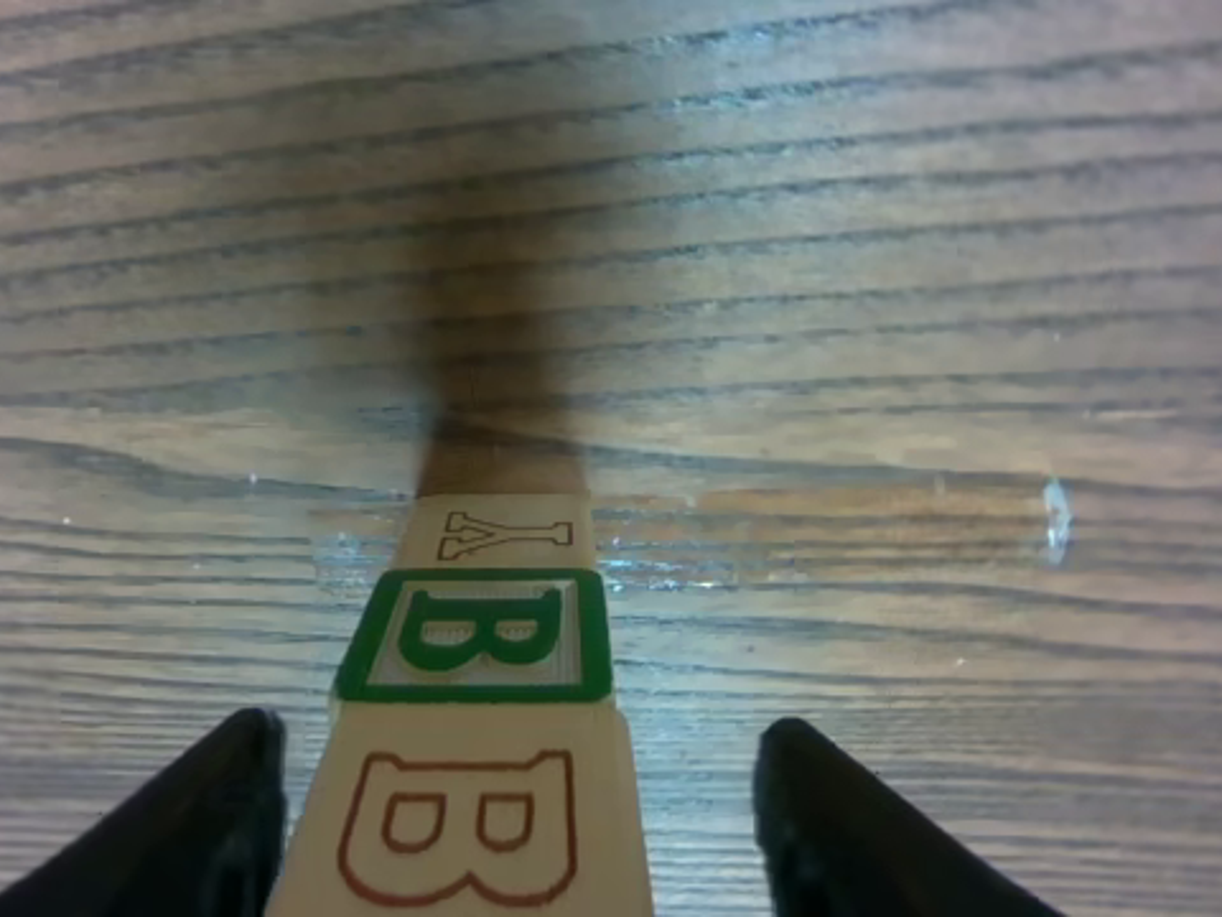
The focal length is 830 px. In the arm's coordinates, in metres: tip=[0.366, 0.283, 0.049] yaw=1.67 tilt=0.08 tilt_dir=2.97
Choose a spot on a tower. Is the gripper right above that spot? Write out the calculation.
Tower: at (474, 701)
Going straight down, the gripper lands at: (536, 552)
Error right in the picture: about -0.007 m
Error up in the picture: about 0.013 m (measured in the arm's xy plane; from this camera angle, the point appears below the landing spot)
Picture right, in the arm's axes = (cos(yaw), sin(yaw)) = (cos(1.67), sin(1.67)) = (-0.099, 0.995)
Picture up, in the arm's axes = (-sin(yaw), cos(yaw)) = (-0.995, -0.099)
Move = error right * picture right + error up * picture up = -0.007 * (-0.099, 0.995) + 0.013 * (-0.995, -0.099) = (-0.012, -0.008) m
Target = tip + move = (0.366, 0.283) + (-0.012, -0.008) = (0.354, 0.275) m
Length of the move = sqrt((-0.012)^2 + (-0.008)^2) = 0.014 m
Lined up (within 0.02 m)? 0.014 < 0.02, so yes
